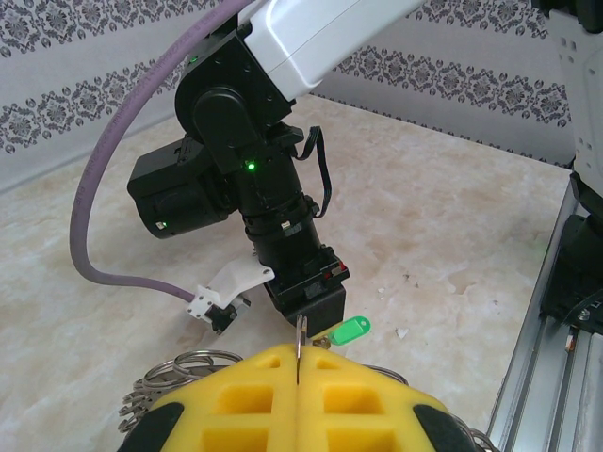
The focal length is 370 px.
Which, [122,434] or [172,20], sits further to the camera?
[172,20]

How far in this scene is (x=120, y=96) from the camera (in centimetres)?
70.3

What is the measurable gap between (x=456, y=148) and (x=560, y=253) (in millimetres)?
285

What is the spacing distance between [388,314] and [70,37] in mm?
652

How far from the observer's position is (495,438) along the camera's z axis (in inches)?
12.14

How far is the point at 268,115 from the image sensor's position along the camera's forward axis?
235mm

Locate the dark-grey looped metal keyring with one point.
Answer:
(160, 381)

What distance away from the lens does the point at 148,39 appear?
0.706 meters

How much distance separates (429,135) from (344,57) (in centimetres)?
53.7

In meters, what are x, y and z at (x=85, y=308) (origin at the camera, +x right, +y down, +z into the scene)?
(-0.235, 0.088, 0.411)

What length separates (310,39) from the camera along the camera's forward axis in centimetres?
21.4

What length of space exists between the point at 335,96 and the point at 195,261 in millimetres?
612

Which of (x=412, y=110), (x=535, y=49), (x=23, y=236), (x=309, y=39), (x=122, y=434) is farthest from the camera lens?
(x=412, y=110)

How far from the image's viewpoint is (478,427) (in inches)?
12.45

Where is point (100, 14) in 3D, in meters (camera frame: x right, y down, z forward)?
(-0.332, -0.365, 0.623)

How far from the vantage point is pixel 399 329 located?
38.9 centimetres

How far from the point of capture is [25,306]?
0.412 metres

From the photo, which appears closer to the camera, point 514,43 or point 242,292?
point 242,292
